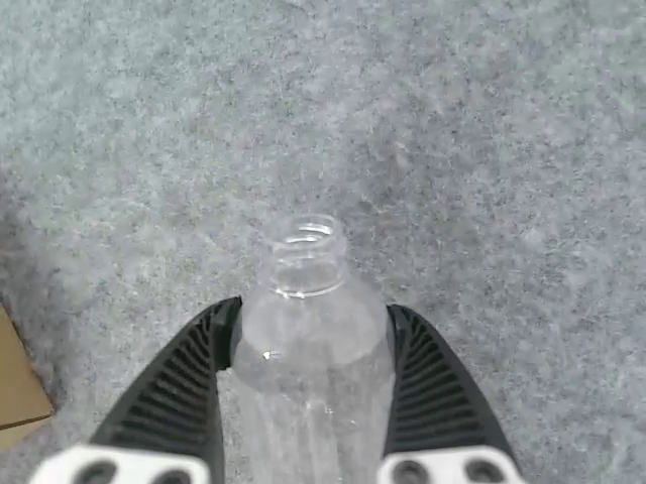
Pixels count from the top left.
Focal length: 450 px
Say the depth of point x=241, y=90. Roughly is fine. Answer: 9 in
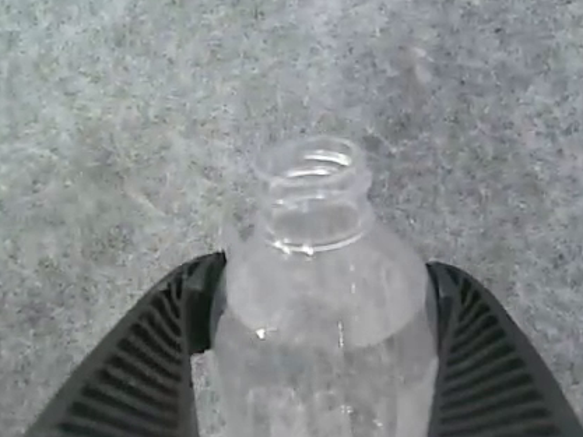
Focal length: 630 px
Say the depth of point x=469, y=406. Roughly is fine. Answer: 4 in
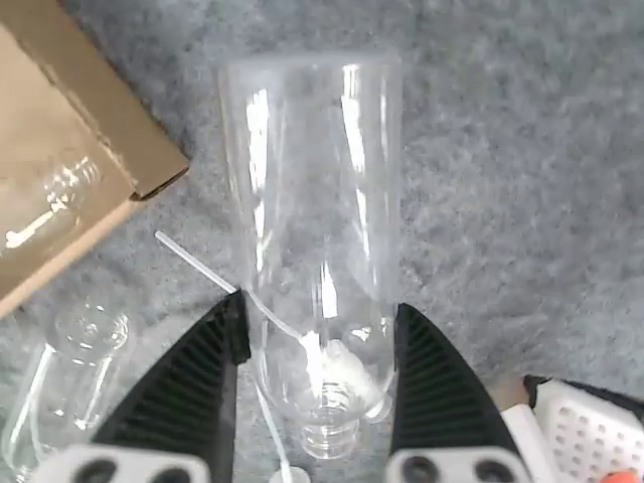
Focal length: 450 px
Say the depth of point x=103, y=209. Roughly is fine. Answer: 8 in
